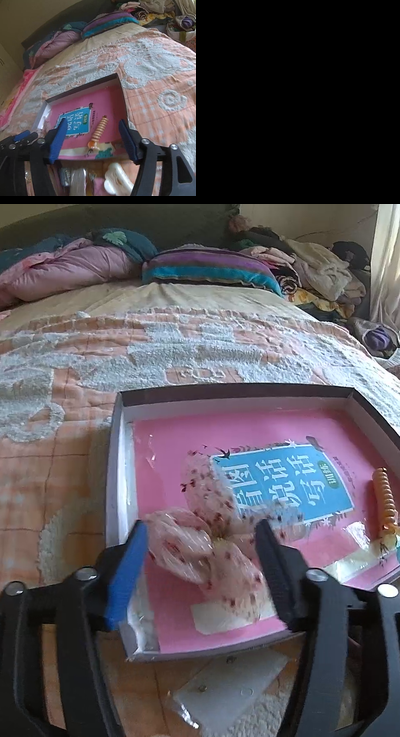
distance from camera to the pink book cover seen at [107, 102] = 28.3 centimetres.
the orange spiral hair clip seen at [100, 131] depth value = 21.4 centimetres.
the point at [98, 171] or the point at [99, 178] nearer camera = The point at [99, 178].
range delta the point at [43, 25] minus the point at [40, 134] = 128.2 centimetres.
the white bone-shaped clip seen at [115, 180] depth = 13.3 centimetres.
real distance the point at [40, 134] to the point at [117, 127] = 22.6 centimetres.
shallower of the point at [35, 26] and the point at [117, 127] = The point at [117, 127].
